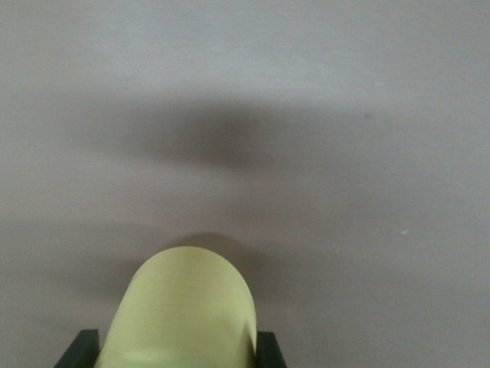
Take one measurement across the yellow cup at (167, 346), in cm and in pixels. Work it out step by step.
Real size ≈ 5.3 cm
Opposite edges: (103, 346), (254, 346)
Size in pixels = 254 - 103 = 151 px
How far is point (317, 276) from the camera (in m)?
0.23
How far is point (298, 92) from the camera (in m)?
0.20
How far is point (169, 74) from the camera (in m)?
0.21
